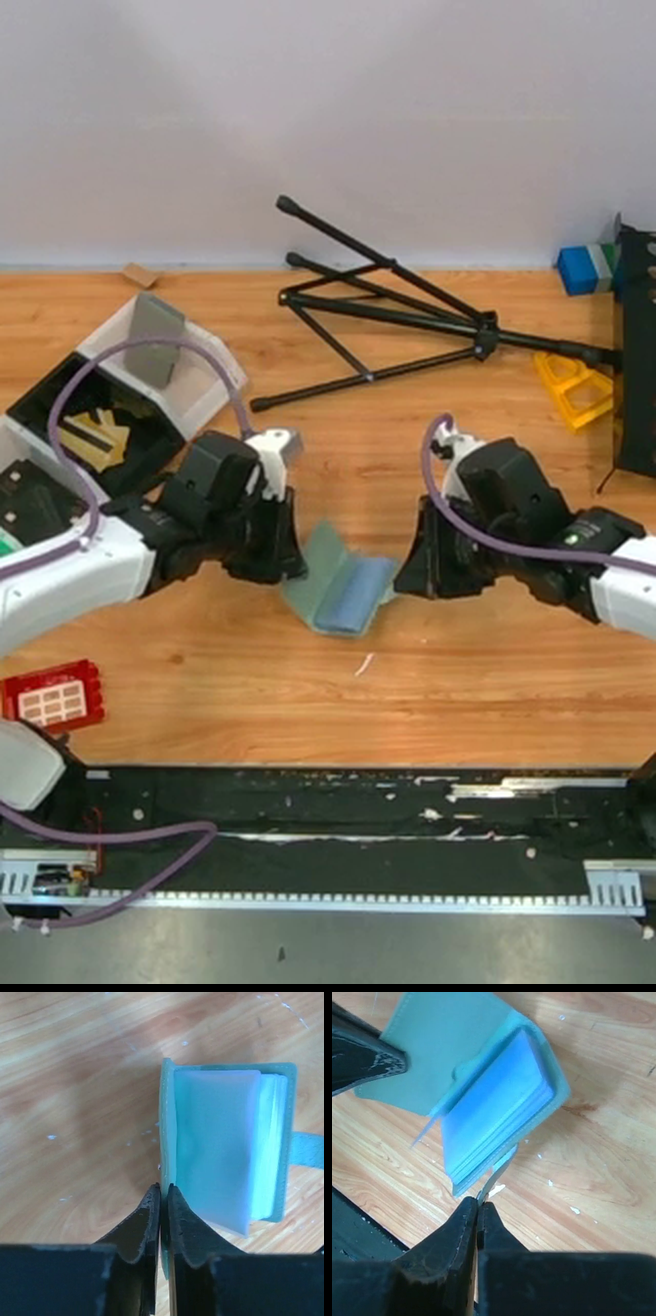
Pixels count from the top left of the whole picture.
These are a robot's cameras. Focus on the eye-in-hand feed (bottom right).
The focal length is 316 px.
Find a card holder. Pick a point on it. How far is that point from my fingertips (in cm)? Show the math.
Where the fingertips would meet: pixel (478, 1205), depth ≈ 14.9 cm
Card holder: pixel (499, 1102), depth ≈ 18.6 cm
Ahead = object depth − fingertip depth = 18.6 − 14.9 = 3.7 cm
Right of the fingertips ≈ 1.1 cm
Down from the fingertips ≈ -5.6 cm
Distance = √(ahead² + right² + down²) = √(3.7² + 1.1² + (-5.6)²) = 6.8 cm
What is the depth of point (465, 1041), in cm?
19.7
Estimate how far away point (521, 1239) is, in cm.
25.6
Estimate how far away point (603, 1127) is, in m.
0.203
